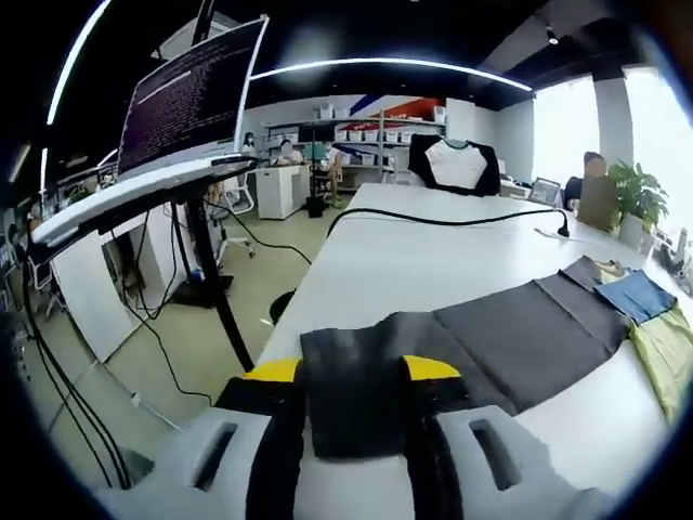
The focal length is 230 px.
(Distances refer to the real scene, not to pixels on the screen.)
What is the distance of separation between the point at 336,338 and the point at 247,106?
21.450 feet

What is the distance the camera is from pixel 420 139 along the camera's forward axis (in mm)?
949

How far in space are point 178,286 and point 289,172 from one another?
2418 millimetres

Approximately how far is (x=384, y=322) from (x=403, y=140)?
502.5 cm

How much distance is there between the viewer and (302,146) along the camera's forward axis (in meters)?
4.015

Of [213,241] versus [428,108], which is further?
[428,108]

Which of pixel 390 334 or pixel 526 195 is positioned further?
pixel 526 195

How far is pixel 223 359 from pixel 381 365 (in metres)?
1.156

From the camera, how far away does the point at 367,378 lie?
109 mm

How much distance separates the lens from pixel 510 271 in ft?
0.728

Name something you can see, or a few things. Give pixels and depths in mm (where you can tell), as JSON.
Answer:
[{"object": "black cable", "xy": [455, 222]}, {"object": "dark grey garment", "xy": [520, 330], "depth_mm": 134}, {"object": "monitor", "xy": [190, 92]}, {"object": "blue garment", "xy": [636, 295]}, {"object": "white table", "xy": [433, 260], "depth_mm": 248}]

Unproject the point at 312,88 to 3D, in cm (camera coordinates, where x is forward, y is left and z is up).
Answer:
(412.3, 99.0, 392.0)

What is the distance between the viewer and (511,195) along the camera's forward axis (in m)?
2.417

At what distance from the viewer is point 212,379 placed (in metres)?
0.799

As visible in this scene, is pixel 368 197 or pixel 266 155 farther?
pixel 266 155

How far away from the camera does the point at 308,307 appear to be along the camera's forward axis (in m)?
0.171

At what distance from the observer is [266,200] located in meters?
3.054

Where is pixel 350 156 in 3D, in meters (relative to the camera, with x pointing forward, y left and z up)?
(4.777, 0.109, 2.282)
